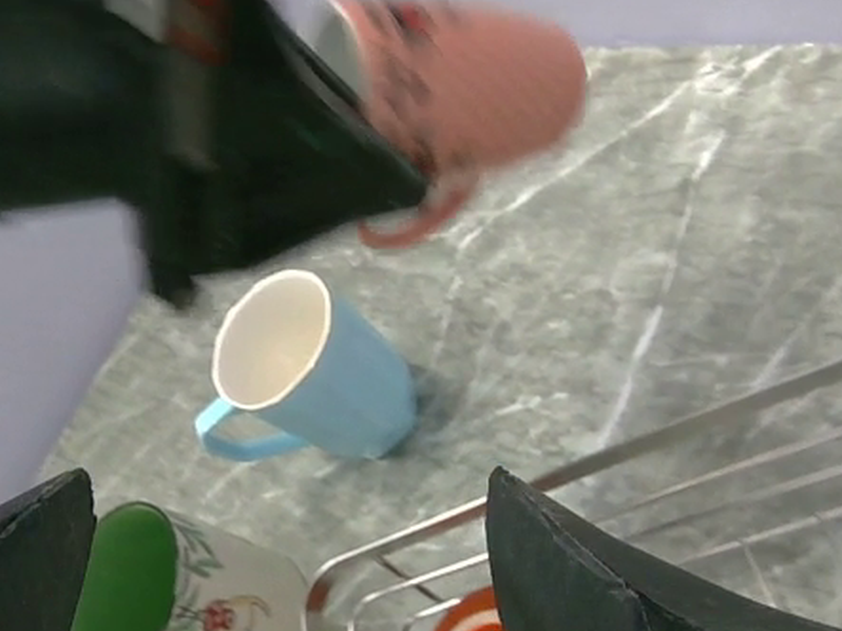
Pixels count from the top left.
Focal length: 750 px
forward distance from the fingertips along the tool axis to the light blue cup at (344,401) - 17 centimetres.
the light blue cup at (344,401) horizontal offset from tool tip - Right 2 centimetres.
